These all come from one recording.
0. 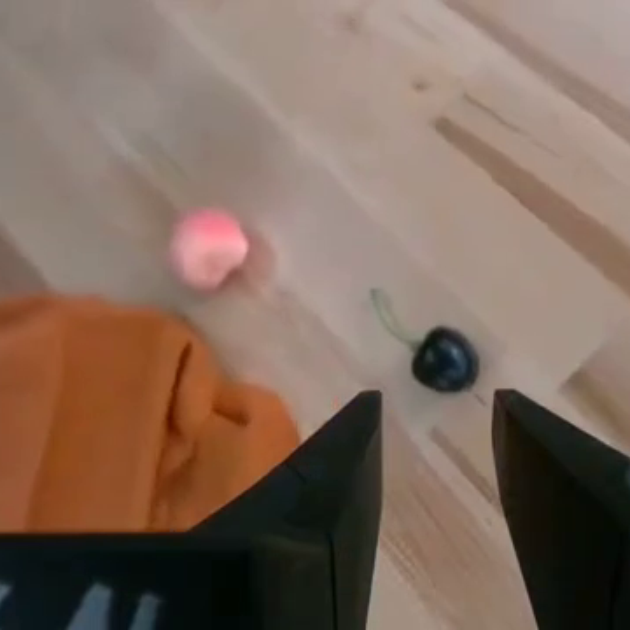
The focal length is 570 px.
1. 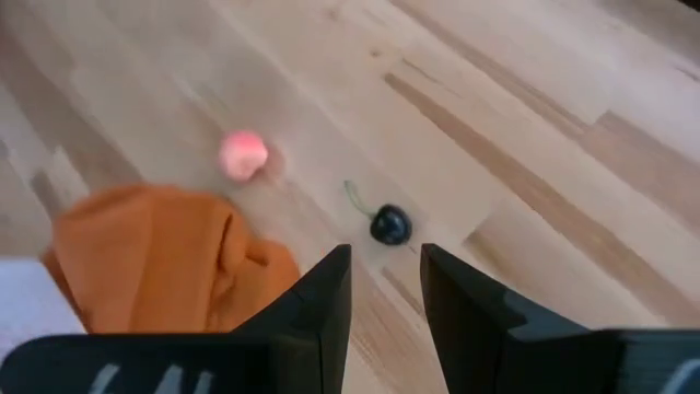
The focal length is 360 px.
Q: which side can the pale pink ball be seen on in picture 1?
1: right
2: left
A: 2
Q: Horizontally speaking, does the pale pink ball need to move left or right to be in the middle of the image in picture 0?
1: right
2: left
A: 1
